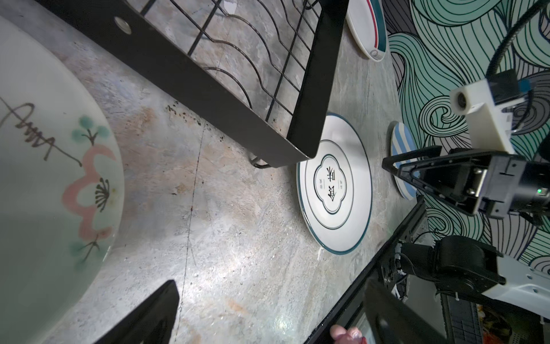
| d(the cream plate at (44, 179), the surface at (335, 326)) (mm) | 340 |
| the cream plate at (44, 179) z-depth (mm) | 116 |
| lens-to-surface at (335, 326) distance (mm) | 274 |
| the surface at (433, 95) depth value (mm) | 581 |
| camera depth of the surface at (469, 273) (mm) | 323 |
